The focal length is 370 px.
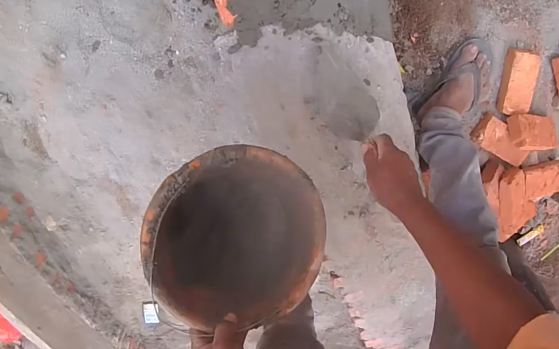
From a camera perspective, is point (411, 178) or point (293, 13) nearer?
point (411, 178)

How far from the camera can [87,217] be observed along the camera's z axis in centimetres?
108.5

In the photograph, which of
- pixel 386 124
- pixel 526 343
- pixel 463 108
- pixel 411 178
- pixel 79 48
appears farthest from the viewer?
pixel 79 48

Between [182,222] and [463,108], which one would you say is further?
[463,108]

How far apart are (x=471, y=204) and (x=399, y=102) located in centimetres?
22.4

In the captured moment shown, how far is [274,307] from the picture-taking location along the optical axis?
1.627ft

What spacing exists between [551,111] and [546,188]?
206mm

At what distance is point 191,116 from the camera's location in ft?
2.94

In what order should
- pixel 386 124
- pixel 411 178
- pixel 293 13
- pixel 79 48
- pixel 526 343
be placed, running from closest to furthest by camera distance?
pixel 526 343 → pixel 411 178 → pixel 293 13 → pixel 386 124 → pixel 79 48

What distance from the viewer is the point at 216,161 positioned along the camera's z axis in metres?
0.46

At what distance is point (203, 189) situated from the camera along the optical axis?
0.57 meters

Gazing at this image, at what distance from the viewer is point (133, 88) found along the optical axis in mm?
862

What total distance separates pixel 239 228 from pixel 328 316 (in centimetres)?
93.3

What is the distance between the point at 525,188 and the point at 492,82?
29.0 centimetres

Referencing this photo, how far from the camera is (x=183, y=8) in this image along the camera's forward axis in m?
0.74

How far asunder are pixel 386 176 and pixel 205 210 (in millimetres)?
281

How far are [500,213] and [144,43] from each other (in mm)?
981

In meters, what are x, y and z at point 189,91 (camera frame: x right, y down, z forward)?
(-0.223, -0.204, 0.870)

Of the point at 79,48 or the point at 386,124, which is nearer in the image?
the point at 386,124

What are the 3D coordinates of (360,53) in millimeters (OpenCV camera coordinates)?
(131, -202, 572)

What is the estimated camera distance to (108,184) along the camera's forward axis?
3.341 feet

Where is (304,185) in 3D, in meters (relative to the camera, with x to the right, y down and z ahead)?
(0.034, 0.015, 0.511)

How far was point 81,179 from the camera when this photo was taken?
999mm
